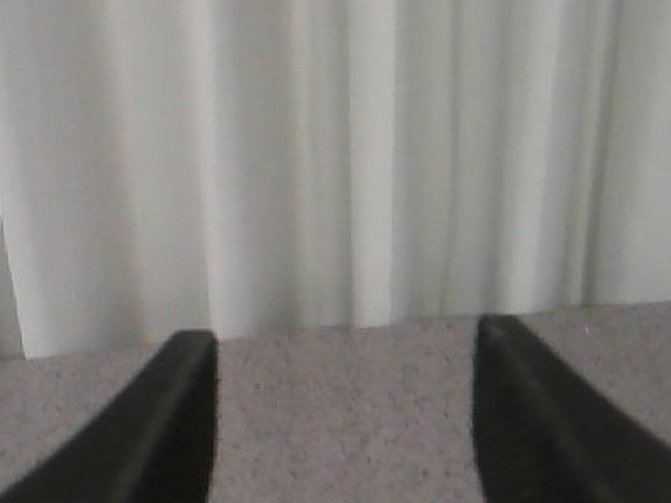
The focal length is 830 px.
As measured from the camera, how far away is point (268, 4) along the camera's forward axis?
23.80 inches

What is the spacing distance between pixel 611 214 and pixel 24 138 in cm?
48.1

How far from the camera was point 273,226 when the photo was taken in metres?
0.690

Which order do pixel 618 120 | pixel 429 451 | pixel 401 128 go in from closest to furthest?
pixel 429 451 < pixel 401 128 < pixel 618 120

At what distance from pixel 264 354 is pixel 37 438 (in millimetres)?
180

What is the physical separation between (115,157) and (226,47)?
13.8 cm

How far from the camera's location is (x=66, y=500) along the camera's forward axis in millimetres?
75

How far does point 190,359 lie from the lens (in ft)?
0.339

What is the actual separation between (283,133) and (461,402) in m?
0.246

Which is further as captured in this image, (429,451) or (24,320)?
(24,320)

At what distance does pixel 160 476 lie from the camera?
83 mm

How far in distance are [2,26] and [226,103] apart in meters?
0.162

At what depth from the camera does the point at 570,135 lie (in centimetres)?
66.3

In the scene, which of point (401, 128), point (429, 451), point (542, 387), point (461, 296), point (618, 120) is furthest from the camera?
point (461, 296)

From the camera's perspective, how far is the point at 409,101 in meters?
0.635

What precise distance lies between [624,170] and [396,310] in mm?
226

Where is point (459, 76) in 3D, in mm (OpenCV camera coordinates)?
(100, -140, 659)

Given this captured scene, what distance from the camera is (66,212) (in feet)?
2.127

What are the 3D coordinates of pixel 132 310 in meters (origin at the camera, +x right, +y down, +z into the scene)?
(-0.174, 0.050, 0.726)

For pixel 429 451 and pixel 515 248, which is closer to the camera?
pixel 429 451

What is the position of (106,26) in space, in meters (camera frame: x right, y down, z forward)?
(-0.170, -0.167, 0.612)

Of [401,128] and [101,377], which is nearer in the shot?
[401,128]

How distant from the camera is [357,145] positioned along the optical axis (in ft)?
2.122
